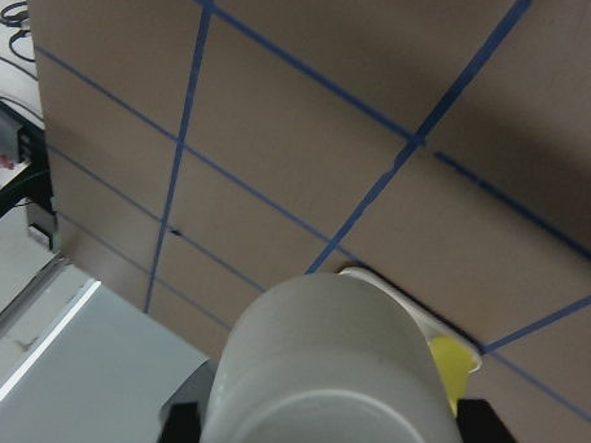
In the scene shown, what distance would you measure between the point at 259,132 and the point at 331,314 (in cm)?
51.3

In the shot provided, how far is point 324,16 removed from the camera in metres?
0.504

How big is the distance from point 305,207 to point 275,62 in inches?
7.58

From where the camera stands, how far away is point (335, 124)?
58.6 cm

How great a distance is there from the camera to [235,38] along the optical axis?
573mm

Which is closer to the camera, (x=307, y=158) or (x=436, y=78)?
(x=436, y=78)

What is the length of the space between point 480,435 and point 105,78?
68.2 cm

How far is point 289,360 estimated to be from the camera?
0.136 metres

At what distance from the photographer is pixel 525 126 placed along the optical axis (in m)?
0.483

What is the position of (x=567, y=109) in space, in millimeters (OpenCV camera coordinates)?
(204, -84, 456)

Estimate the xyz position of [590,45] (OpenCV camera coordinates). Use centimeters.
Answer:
(20.2, -12.0, 41.4)

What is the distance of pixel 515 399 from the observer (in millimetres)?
751

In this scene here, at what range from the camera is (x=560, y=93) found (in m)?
0.449

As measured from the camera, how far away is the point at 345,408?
0.131m

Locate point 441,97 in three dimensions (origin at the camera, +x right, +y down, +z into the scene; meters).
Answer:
(0.121, -0.103, 0.503)

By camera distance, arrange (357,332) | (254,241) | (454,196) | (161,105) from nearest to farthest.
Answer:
(357,332), (454,196), (161,105), (254,241)

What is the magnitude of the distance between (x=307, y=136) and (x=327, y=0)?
157mm

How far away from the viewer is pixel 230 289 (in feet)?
3.099

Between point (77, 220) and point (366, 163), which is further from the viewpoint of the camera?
point (77, 220)

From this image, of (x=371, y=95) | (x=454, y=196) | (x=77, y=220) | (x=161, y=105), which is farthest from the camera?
(x=77, y=220)

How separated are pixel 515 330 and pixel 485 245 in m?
0.128

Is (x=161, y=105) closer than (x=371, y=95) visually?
No

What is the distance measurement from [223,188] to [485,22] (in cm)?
40.6
